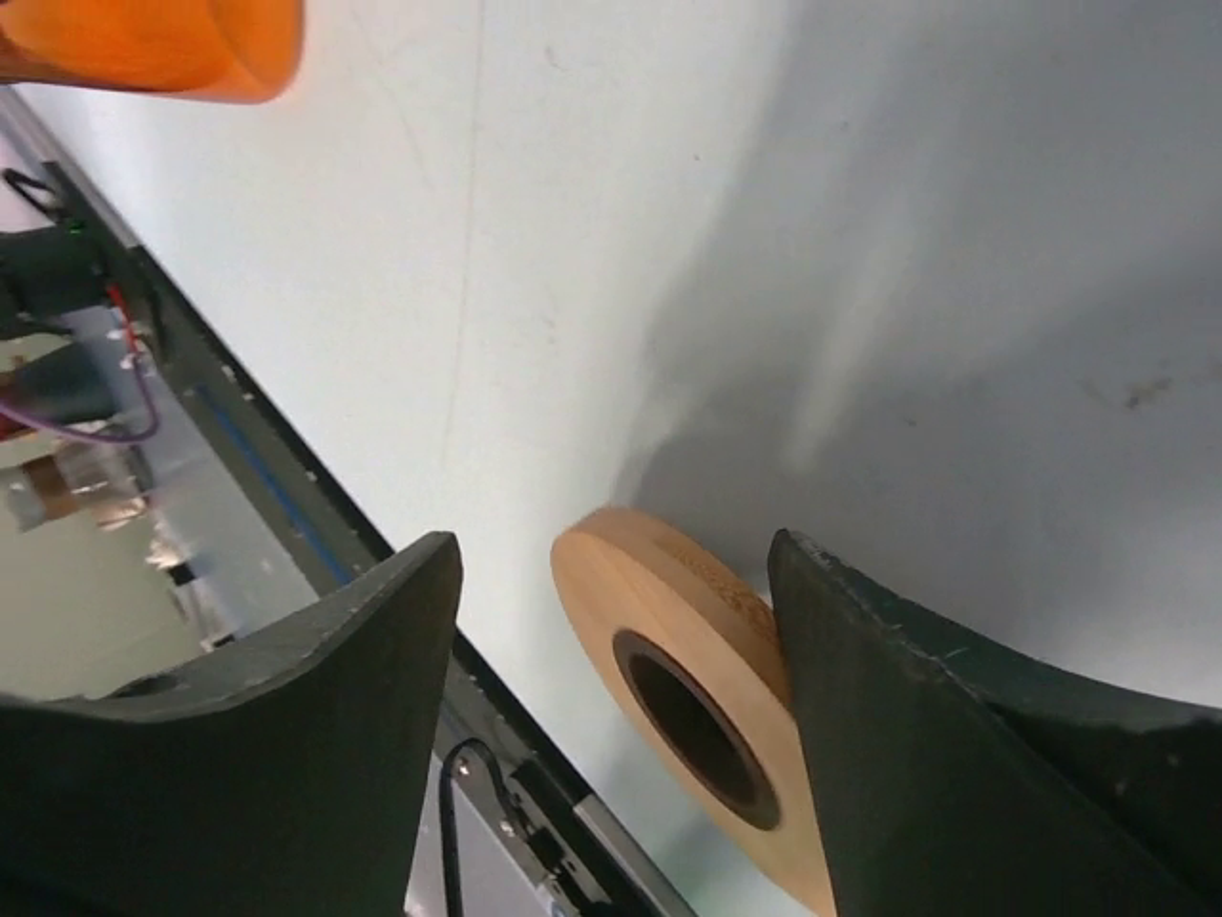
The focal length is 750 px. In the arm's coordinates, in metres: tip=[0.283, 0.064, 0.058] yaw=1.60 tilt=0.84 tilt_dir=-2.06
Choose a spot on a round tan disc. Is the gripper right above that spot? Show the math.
Round tan disc: pixel (676, 635)
Spot straight below the gripper: (763, 457)
Error right in the picture ≈ 0.006 m, after correcting for the viewing angle (in raw pixels, the point is left of the landing spot)
Error up in the picture ≈ -0.028 m
Picture right, in the arm's axes = (cos(yaw), sin(yaw)) = (cos(1.60), sin(1.60)) = (-0.029, 1.000)
Picture up, in the arm's axes = (-sin(yaw), cos(yaw)) = (-1.000, -0.029)
Move = error right × picture right + error up × picture up = 0.006 × (-0.029, 1.000) + (-0.028) × (-1.000, -0.029) = (0.028, 0.007) m
New position = tip + move = (0.283, 0.064) + (0.028, 0.007) = (0.311, 0.071) m
Length of the move = √(0.028² + 0.007²) = 0.029 m
Lined up (within 0.02 m)? 0.029 ≥ 0.02, so no
